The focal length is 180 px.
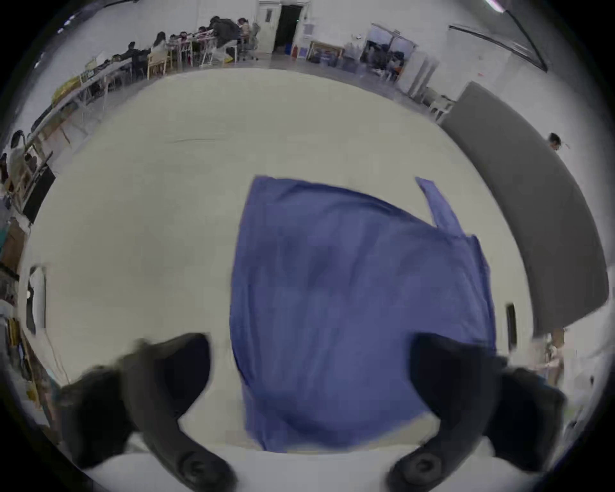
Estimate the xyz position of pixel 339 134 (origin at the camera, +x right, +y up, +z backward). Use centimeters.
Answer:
(8.4, 29.9, -42.3)

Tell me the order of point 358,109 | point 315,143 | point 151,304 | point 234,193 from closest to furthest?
point 151,304 → point 234,193 → point 315,143 → point 358,109

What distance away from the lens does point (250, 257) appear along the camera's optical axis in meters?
0.232

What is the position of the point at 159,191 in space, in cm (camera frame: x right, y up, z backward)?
(-26.0, 9.6, -24.0)

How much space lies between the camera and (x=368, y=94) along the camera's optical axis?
78.5 centimetres

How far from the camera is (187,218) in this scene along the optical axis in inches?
9.16

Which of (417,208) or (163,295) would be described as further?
(417,208)

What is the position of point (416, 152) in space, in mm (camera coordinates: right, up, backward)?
(373, 322, -503)

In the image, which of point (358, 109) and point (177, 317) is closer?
point (177, 317)

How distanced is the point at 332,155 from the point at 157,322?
0.431 metres

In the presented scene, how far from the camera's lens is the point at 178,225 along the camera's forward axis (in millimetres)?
225

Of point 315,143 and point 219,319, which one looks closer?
point 219,319

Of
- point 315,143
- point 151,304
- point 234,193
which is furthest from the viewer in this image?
point 315,143

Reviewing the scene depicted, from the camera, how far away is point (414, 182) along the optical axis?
404 mm

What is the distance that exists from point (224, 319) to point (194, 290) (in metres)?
0.053

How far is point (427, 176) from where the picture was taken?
443 millimetres

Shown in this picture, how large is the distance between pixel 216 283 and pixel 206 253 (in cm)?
4.5

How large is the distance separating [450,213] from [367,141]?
298 mm

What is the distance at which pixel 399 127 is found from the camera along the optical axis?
591mm

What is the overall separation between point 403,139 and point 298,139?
42.3 cm

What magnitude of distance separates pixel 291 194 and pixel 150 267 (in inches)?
9.54

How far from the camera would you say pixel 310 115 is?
44.7 centimetres

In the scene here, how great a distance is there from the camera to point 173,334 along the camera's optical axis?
0.540ft
